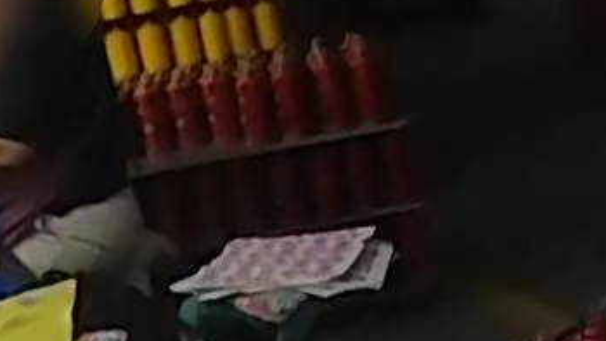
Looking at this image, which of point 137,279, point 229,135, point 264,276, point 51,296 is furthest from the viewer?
point 229,135

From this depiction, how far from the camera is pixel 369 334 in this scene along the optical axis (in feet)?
7.09

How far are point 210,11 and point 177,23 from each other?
0.08 metres

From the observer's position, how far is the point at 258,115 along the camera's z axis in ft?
8.24

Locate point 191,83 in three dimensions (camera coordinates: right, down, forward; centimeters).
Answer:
(-24.0, -18.6, 243.4)

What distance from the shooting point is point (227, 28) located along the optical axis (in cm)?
266.3

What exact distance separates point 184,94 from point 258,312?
71.0 centimetres

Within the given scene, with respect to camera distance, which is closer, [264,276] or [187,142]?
[264,276]

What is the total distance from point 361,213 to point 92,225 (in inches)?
39.24

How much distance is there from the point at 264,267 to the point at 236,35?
873mm

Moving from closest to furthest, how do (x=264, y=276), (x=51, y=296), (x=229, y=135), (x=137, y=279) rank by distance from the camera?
1. (x=51, y=296)
2. (x=264, y=276)
3. (x=137, y=279)
4. (x=229, y=135)

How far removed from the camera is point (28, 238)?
6.645 feet

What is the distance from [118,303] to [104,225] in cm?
24.0

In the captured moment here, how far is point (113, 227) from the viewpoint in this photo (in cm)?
219.1

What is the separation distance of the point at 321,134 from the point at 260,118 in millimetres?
148

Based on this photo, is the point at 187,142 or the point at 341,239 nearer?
the point at 341,239

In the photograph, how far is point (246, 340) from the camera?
2011 mm

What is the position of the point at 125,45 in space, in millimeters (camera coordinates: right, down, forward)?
(-402, -282, 2577)

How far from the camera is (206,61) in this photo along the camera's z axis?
2.74 m

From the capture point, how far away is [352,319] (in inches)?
81.41

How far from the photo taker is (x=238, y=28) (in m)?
2.69

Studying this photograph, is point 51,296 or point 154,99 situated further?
point 154,99

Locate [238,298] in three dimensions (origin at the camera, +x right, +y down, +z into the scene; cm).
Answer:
(-11.2, 22.1, 194.3)
